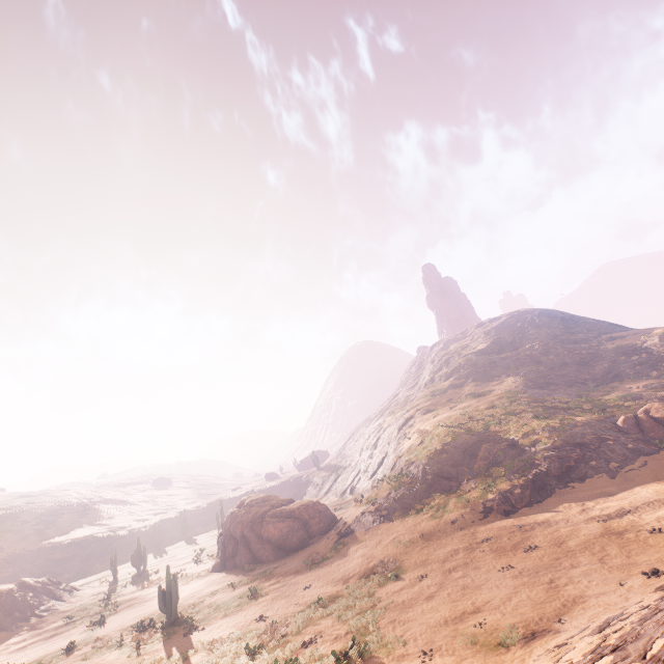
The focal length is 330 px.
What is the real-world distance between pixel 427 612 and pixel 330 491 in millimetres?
45856

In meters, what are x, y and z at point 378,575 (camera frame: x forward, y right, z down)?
(17.48, 2.43, 12.81)

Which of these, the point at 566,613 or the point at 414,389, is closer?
the point at 566,613

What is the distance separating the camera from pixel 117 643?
61.2 ft

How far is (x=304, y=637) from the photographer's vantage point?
13.7 m

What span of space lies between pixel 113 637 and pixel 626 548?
27.4 meters

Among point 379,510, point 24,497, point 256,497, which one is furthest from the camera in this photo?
point 24,497

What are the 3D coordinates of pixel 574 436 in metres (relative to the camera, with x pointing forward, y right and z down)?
(26.00, 18.97, 8.17)

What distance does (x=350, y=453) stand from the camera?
63.9m

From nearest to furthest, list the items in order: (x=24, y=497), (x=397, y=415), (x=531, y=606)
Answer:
(x=531, y=606)
(x=397, y=415)
(x=24, y=497)

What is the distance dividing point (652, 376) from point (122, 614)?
182ft

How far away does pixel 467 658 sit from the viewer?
32.2ft

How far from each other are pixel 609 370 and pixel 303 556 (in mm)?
42488

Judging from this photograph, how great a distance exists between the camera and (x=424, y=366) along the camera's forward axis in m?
76.0

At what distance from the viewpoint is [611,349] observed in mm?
45875

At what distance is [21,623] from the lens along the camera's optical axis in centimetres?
2756

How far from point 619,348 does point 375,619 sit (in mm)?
50214

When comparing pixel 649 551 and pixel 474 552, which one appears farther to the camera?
pixel 474 552

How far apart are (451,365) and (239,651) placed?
53.4 m

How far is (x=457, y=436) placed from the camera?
101 ft

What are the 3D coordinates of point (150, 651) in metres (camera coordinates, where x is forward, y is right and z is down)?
(16.44, -8.96, 15.80)

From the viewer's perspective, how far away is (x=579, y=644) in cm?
785

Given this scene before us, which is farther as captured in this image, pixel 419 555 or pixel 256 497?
pixel 256 497
